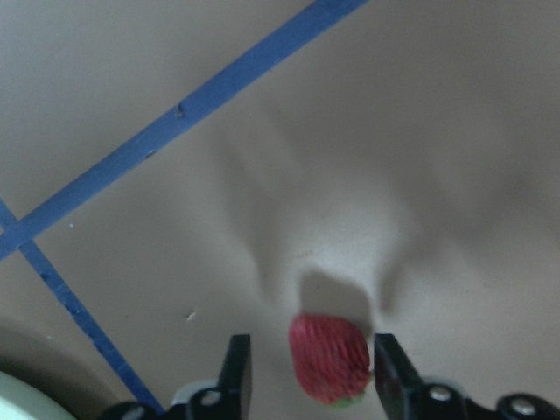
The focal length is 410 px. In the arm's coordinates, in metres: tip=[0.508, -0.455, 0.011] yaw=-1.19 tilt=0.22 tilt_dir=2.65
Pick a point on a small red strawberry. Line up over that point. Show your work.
Small red strawberry: pixel (327, 345)
Where the gripper would land: (313, 351)
Offset right in the image ≈ 0.006 m
Offset up in the image ≈ 0.003 m
Image right, in the arm's axes = (cos(yaw), sin(yaw)) = (cos(-1.19), sin(-1.19)) = (0.372, -0.928)
Image up, in the arm's axes = (-sin(yaw), cos(yaw)) = (0.928, 0.372)
Move = offset right × image right + offset up × image up = 0.006 × (0.372, -0.928) + 0.003 × (0.928, 0.372) = (0.005, -0.004) m
New position = tip + move = (0.508, -0.455) + (0.005, -0.004) = (0.513, -0.459) m
Length of the move = √(0.005² + (-0.004)²) = 0.006 m
Lined up before the move (within 0.02 m)? 0.006 < 0.02, so yes
